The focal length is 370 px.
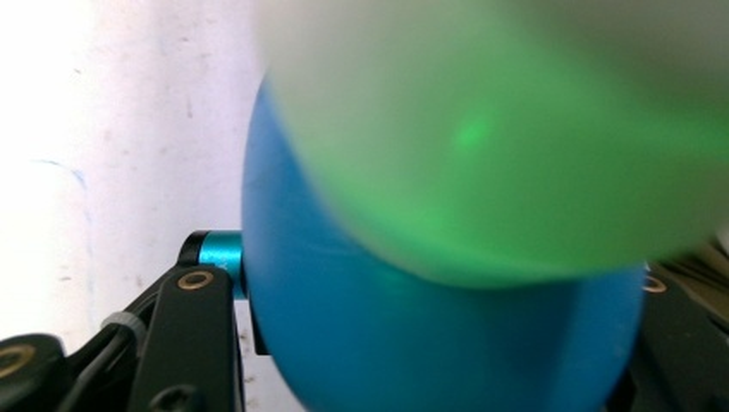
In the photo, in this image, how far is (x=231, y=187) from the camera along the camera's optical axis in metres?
0.212

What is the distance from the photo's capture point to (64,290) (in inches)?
7.49

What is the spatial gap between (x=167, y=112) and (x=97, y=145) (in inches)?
1.75

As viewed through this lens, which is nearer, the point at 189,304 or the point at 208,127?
the point at 189,304

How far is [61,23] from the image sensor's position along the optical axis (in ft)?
0.828

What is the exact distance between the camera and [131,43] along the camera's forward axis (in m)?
0.248

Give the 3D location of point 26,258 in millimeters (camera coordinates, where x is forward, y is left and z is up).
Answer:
(196, 178, -28)

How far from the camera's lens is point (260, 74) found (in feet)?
0.789

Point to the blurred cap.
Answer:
[516, 129]

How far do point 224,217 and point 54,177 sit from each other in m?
0.104

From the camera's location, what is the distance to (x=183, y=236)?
0.202 m

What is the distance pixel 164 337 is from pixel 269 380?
0.133 meters

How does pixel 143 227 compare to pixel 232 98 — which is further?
pixel 232 98

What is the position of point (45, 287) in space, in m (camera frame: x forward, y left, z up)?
(0.191, 0.164, -0.043)

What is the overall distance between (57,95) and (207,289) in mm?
242

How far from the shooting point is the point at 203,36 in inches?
9.84

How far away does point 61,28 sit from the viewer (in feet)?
0.823

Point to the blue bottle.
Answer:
(430, 335)

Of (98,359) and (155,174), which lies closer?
(98,359)
